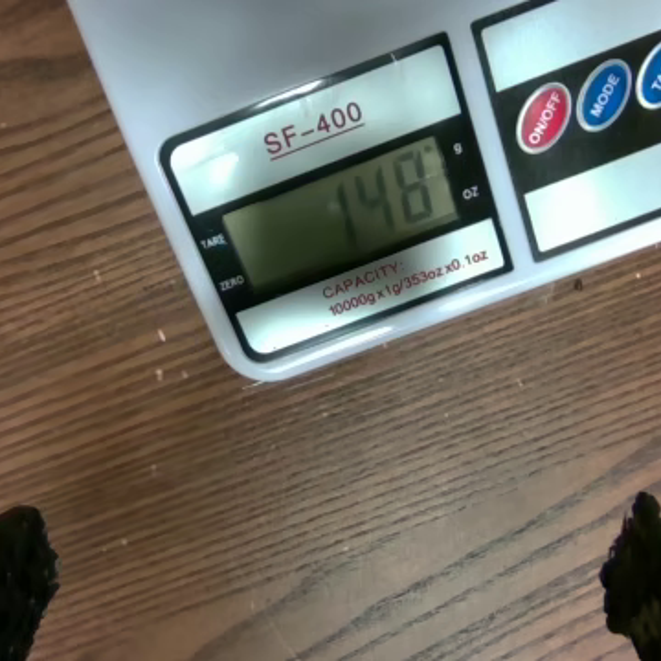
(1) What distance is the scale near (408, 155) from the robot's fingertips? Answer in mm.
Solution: 85
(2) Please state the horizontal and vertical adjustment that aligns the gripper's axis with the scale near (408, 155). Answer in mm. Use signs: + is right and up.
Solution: 15, 49
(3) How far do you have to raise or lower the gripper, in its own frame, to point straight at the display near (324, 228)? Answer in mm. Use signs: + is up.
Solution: 33
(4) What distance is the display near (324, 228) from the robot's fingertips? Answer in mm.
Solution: 73
